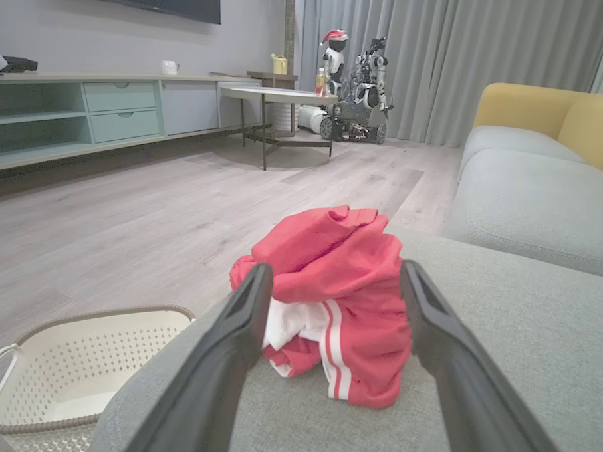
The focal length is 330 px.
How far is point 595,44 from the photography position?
260.1 centimetres

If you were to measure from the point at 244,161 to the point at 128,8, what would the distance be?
110.9 centimetres

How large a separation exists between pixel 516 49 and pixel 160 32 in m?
3.047

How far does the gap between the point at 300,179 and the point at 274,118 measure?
169.7cm

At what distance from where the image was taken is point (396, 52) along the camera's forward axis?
11.216ft

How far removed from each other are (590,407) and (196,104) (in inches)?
95.23

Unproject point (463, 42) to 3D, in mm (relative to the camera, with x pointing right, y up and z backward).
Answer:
(1592, 1808, -3099)

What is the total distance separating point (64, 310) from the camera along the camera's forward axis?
0.856 meters

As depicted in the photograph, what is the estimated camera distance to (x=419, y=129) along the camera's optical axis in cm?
355.1

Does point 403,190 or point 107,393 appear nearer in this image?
point 107,393

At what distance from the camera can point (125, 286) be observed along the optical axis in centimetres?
96.6

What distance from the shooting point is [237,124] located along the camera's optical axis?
104.22 inches

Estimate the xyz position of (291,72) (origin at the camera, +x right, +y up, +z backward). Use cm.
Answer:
(-8.7, 148.5, -322.6)

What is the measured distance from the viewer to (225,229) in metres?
1.331

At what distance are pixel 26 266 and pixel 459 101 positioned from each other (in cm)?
363.1

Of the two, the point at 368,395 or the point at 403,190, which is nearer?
the point at 368,395

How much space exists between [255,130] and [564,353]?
2.917 meters

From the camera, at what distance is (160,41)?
2.310 meters

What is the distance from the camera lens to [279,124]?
3446 mm

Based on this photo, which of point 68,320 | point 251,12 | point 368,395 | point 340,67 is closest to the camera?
point 368,395

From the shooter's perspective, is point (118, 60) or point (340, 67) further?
point (340, 67)

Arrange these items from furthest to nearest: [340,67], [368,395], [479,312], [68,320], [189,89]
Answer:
1. [340,67]
2. [189,89]
3. [68,320]
4. [479,312]
5. [368,395]

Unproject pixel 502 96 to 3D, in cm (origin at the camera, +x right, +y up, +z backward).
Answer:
(157.2, 101.7, -241.9)
